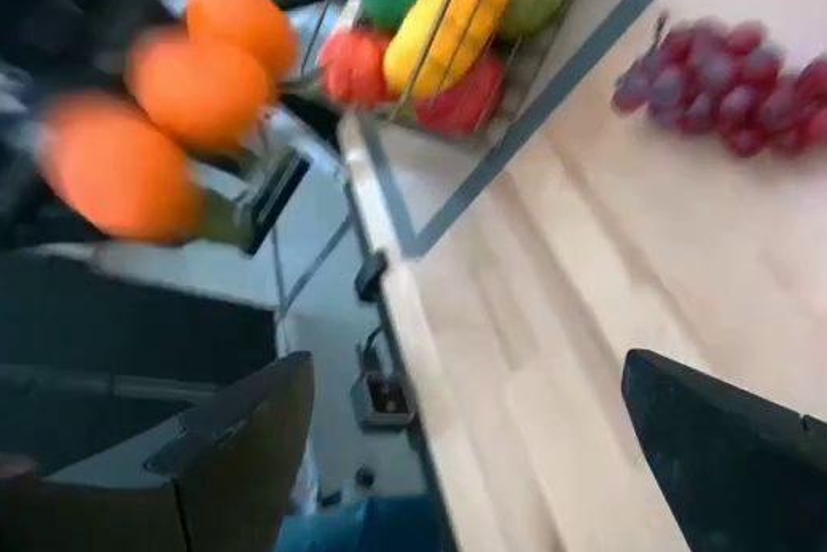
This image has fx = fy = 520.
Moving the produce at 708,82 the greatest distance sideways to touch a side border, which border, left or right, would it touch?
[A] left [B] right
Answer: [A] left
When the gripper slides sideways to push the fruit at 198,82, which side of the gripper trails, left or right, from the camera's view?
[A] right [B] left
Answer: [A] right
Would it be accurate to say the fruit at 198,82 is farther from the camera than the produce at 708,82?
[A] yes [B] no
Answer: [B] no
If a robot asked for the rightmost of the fruit at 198,82 and the produce at 708,82 picked the fruit at 198,82, did it make a mistake?
[A] yes [B] no
Answer: [A] yes
